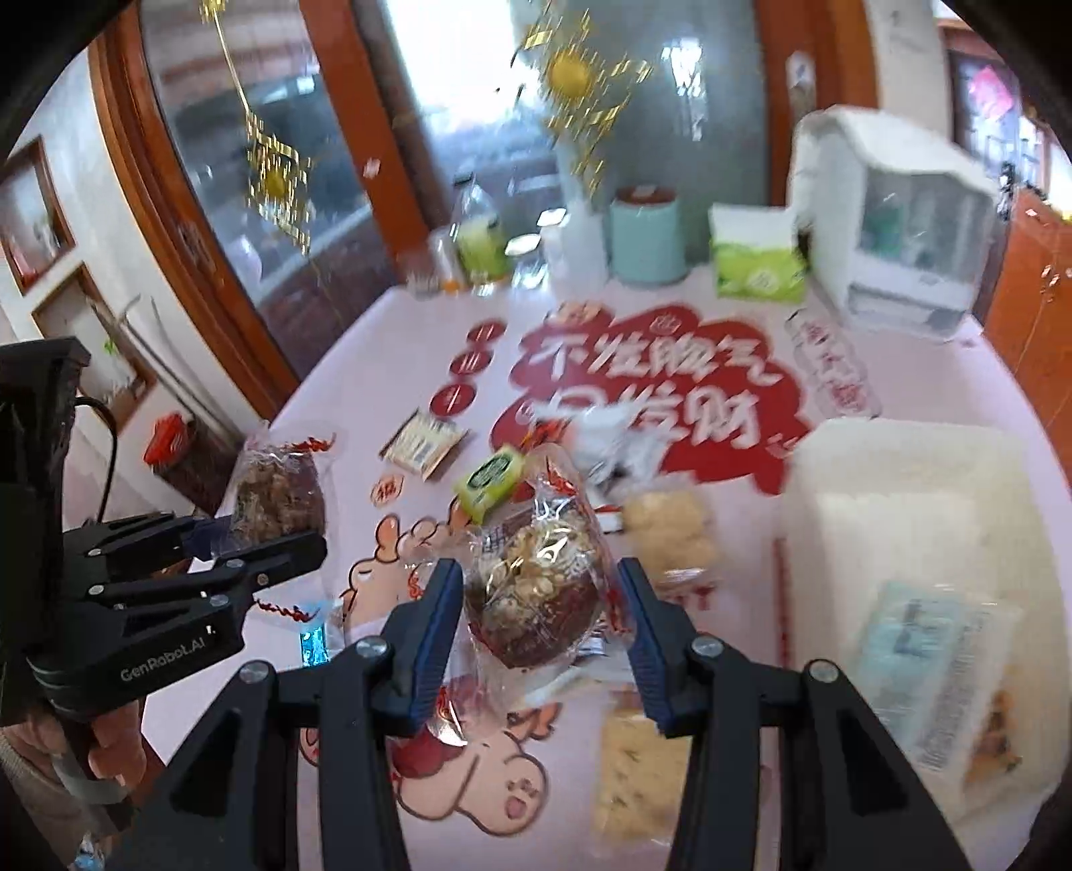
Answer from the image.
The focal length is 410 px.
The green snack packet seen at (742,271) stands 2.6 inches high.
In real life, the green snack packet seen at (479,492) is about 2.7 inches long.
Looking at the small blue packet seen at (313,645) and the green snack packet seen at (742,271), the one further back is the green snack packet.
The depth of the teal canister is 19.2 inches.
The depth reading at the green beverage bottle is 21.4 inches.
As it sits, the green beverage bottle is 7.1 inches tall.
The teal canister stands 5.1 inches high.
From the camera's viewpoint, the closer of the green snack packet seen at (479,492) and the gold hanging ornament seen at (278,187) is the green snack packet.
